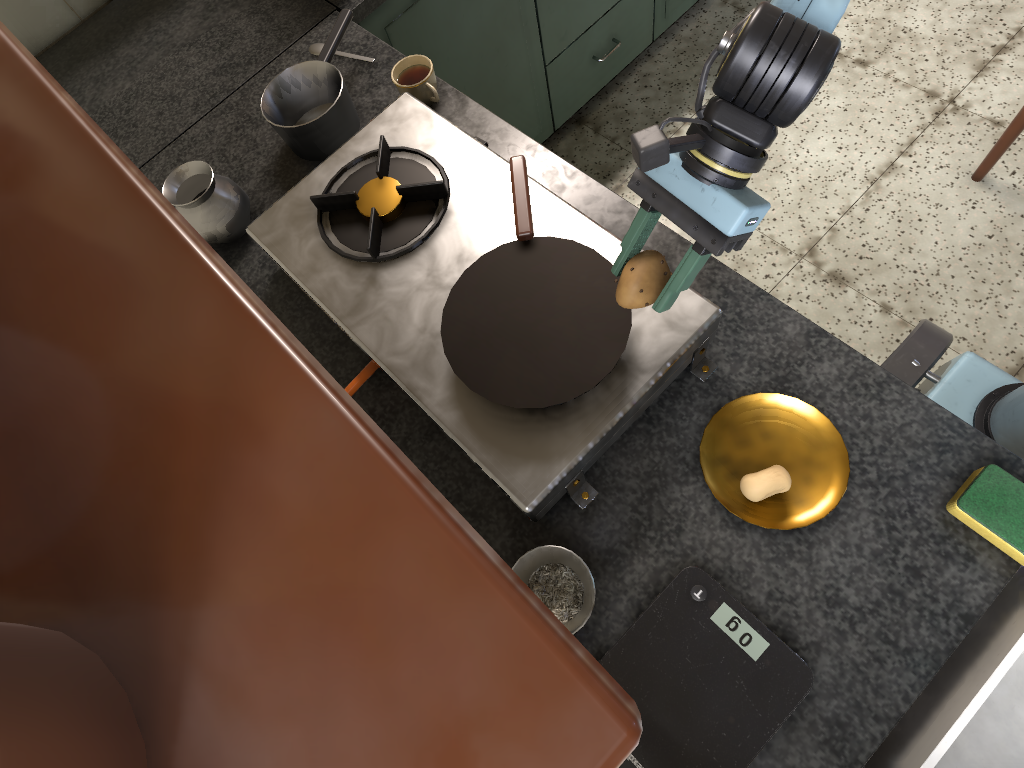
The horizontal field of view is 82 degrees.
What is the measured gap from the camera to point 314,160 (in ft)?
3.455

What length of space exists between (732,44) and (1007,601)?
2.215 feet

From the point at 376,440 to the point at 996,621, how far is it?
837mm

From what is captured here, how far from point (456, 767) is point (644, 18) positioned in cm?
223.7

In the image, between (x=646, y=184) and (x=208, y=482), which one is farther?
(x=646, y=184)

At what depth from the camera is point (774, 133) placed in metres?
0.470

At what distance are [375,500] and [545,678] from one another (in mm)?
30

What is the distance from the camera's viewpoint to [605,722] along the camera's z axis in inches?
2.47

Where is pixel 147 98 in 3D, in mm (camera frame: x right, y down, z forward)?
(-742, -581, 1205)

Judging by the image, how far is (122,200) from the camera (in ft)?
0.348

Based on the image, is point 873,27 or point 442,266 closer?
point 442,266

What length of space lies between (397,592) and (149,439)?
1.77 inches

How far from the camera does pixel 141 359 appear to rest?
9.2 cm

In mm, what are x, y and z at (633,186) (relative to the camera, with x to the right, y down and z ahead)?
(112, -182, 546)

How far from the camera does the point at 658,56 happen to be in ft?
6.854

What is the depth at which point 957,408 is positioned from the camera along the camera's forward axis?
113.2 cm

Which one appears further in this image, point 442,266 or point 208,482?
point 442,266

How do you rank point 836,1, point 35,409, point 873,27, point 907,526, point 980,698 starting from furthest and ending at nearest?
point 873,27, point 907,526, point 980,698, point 836,1, point 35,409

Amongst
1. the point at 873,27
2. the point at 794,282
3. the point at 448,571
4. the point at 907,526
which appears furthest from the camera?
the point at 873,27

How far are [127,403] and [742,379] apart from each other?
76.7 centimetres

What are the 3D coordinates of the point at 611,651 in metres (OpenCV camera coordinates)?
(0.111, 0.299, 0.662)

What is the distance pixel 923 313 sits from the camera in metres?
1.584

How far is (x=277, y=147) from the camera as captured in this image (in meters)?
1.084
